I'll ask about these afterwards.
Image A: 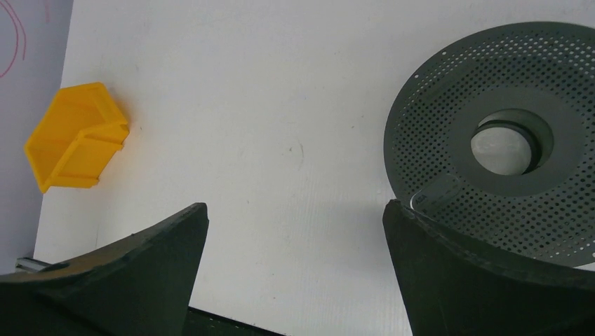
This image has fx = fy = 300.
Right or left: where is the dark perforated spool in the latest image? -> right
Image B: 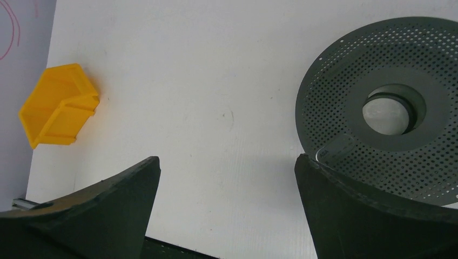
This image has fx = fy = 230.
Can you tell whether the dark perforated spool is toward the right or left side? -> right
